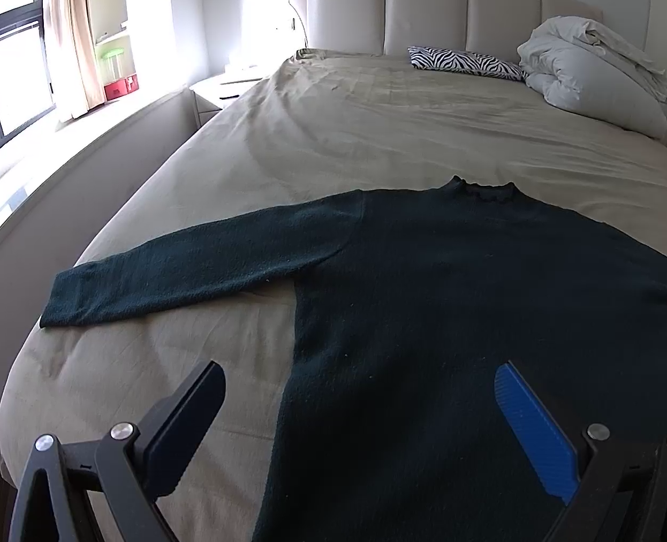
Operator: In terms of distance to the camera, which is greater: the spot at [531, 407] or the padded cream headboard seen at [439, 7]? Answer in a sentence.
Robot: My answer is the padded cream headboard seen at [439, 7].
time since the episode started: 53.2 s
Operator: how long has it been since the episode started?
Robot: it's been 53.2 seconds since the episode started.
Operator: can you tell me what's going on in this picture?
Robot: a dark long-sleeved sweater is laid out flat on a bed beside a window, with gripper fingers in the foreground.
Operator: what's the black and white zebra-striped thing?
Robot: a pillow
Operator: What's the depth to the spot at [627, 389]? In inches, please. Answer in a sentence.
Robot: I'd say 8.2 in.
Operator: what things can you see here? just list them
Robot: sweater, bed, headboard, pillow, duvet, nightstand, window, curtain, gripper fingers
